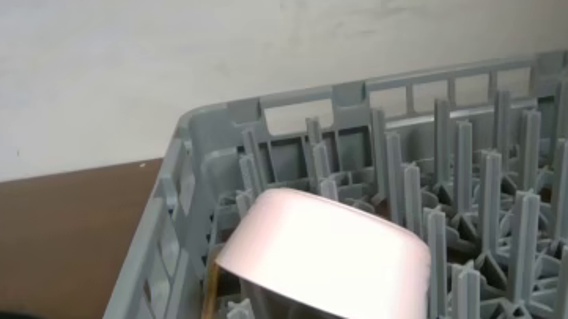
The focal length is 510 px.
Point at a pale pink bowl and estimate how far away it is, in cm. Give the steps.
Location: (310, 247)
Edges: (241, 224), (426, 291)
Size in the image = √((426 - 241)² + (291 - 224)²) = 197 px
True size ≈ 10.0 cm
Depth = focal length · true size / size in the image = 510 · 10.0 / 197 = 25.9 cm
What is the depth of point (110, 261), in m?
0.450
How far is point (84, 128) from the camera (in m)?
0.610
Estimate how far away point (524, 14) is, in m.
0.585
